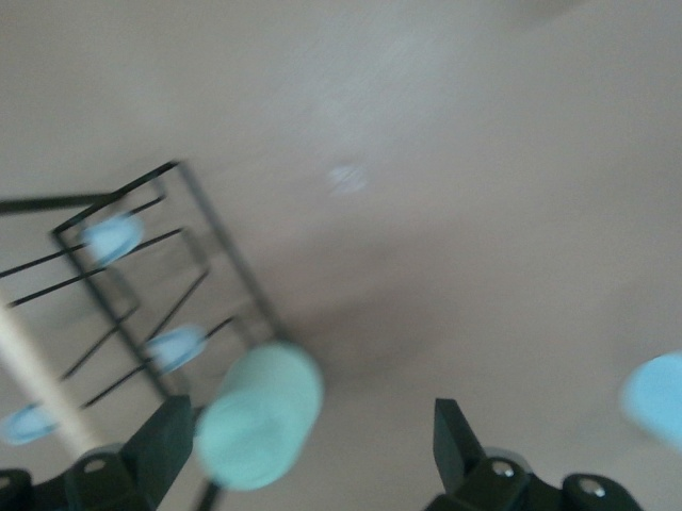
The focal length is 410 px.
The z-distance from the camera to pixel (587,383) is 38.9 cm.
The range from the camera to pixel (193,227) is 36.1 cm.
Measured in 3D, the distance from pixel (193,227) to pixel (129,305) is 9.6 cm.
A straight line from pixel (587,383) to pixel (455,231) would be 19.9 cm long.
The photo places pixel (129,305) at a depth of 37.6 cm.
